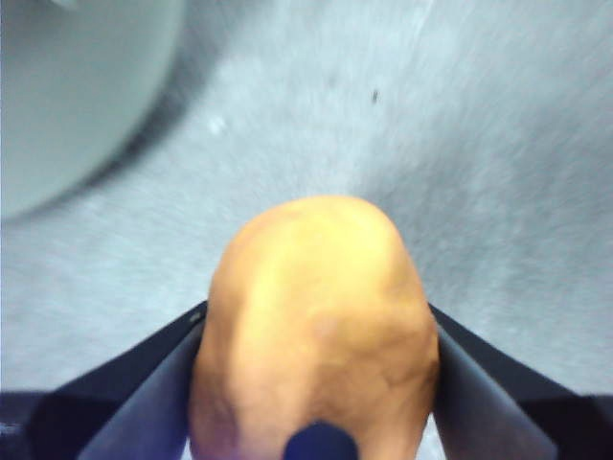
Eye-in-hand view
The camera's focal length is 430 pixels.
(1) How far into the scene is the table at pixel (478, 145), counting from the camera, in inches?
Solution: Looks like 8.9 inches.
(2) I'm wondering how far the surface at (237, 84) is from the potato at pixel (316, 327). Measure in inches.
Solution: roughly 7.5 inches
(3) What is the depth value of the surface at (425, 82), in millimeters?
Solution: I'd say 231 millimeters.
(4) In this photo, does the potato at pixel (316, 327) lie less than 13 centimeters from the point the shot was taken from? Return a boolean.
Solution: true
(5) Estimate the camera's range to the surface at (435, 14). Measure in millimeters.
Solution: Looks like 233 millimeters.
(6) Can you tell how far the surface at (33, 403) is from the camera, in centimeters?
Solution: The camera is 6.6 centimeters from the surface at (33, 403).
